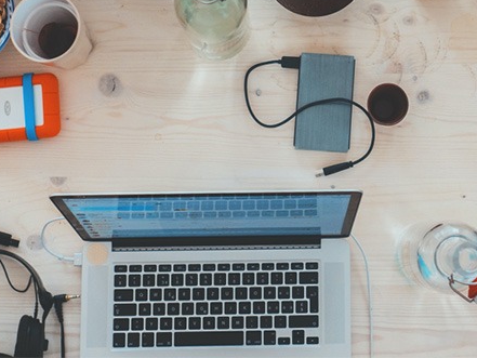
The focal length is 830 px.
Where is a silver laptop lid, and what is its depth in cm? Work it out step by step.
Location: (209, 216)
Edges: (62, 214), (356, 214)
Span in the image = 356 - 62 = 294 px
True span ~ 33.8 cm
Distance = focal length * true span / span in the image = 830 * 33.8 / 294 = 95.4 cm
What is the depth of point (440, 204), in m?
1.063
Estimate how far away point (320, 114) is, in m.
1.067
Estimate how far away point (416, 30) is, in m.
1.090
